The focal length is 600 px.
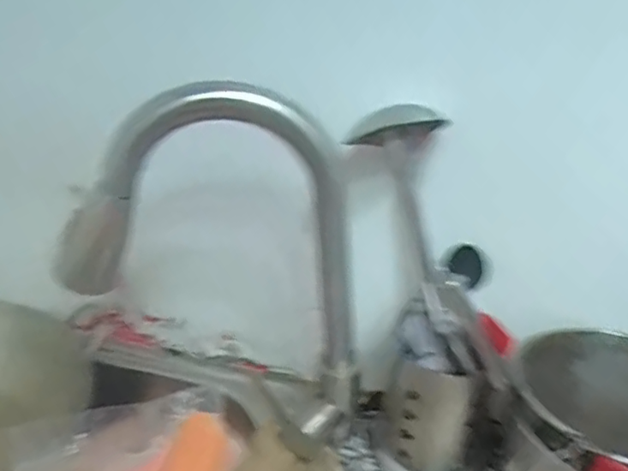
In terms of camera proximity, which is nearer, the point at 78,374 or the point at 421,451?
the point at 421,451

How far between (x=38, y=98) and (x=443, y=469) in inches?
18.67

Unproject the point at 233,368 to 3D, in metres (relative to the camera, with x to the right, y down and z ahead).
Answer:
(-0.095, 0.158, 0.707)

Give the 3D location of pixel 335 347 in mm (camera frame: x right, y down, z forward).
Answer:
(20, 102, 544)

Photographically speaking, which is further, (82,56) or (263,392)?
(263,392)

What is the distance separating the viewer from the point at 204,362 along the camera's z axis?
724mm

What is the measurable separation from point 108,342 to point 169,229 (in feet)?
0.612

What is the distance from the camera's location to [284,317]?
0.753 metres

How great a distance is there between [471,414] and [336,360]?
0.427 feet

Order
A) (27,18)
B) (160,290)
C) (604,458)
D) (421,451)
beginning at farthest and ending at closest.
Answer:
(160,290) > (421,451) > (604,458) > (27,18)

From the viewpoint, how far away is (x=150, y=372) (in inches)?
28.52

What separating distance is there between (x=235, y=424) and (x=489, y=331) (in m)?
0.282

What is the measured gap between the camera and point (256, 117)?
1.450ft

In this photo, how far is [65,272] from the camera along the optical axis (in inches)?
18.81

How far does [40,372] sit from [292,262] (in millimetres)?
334

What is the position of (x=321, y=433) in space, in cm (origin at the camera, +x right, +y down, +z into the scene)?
(0.7, 18.9, 56.9)

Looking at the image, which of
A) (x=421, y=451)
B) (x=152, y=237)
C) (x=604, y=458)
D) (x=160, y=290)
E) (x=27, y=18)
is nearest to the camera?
(x=27, y=18)

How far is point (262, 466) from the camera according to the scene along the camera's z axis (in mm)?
568

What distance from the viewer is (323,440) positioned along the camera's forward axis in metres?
0.577

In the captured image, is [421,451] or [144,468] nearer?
[144,468]

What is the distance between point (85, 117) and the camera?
548 millimetres

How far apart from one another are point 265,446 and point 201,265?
0.220 metres

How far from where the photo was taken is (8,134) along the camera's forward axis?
480 millimetres
